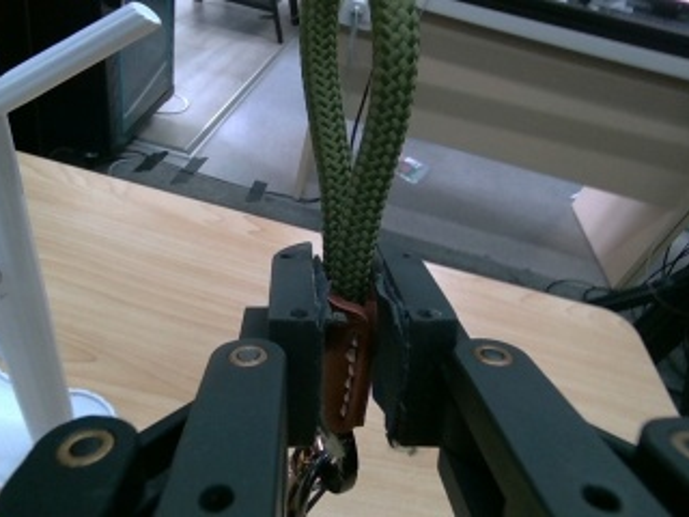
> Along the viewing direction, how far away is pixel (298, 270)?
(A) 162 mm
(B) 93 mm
(B)
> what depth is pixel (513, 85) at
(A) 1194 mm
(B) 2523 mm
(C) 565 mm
(A)
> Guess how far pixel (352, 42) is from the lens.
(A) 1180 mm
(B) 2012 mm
(A)
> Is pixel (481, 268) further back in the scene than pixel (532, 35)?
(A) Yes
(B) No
(A)
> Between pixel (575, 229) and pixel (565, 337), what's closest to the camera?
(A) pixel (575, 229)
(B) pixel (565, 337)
(B)
